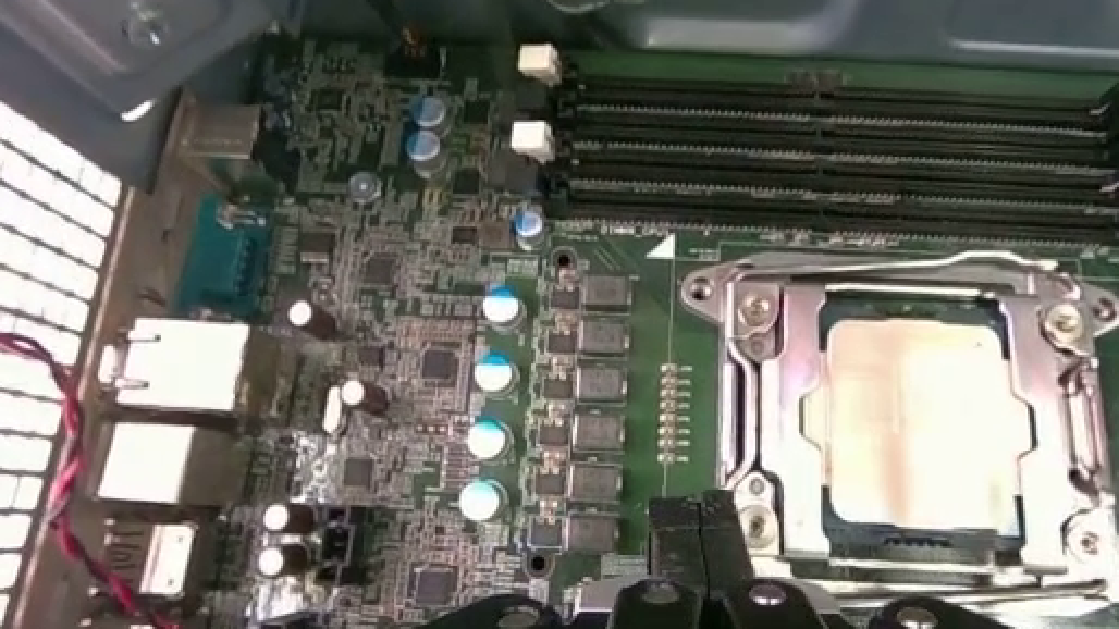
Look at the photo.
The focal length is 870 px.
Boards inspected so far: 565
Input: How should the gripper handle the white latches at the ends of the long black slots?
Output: Push them gently and avoid forcing them, since small latches like these can snap.
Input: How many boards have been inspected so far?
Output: 565 boards
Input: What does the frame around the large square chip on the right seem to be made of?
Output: Shiny metal
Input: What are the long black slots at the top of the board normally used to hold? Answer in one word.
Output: Memory
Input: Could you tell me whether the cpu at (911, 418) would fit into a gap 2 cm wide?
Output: No.
